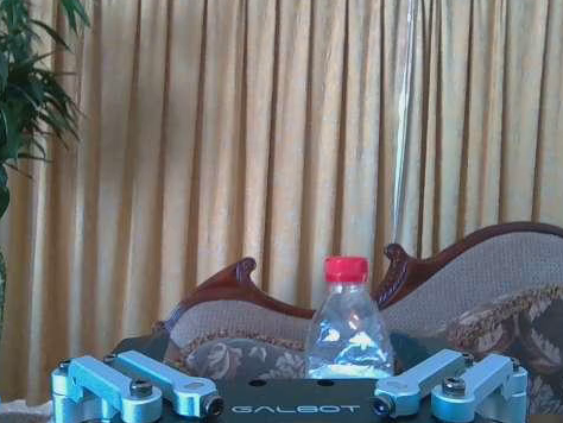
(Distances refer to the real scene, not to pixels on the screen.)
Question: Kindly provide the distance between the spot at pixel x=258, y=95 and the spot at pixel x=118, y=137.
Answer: They're about 0.72 metres apart.

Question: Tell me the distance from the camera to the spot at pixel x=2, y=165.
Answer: I'd estimate 1.63 metres.

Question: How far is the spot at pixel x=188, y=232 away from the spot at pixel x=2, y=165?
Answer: 0.91 metres or so.

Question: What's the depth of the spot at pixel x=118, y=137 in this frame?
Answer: Depth: 2.28 metres.

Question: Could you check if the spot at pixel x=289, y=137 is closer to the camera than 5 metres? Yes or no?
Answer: yes

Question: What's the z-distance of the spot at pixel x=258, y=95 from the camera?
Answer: Close to 2.32 metres.

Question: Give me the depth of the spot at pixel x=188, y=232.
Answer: I'd say 2.31 metres.

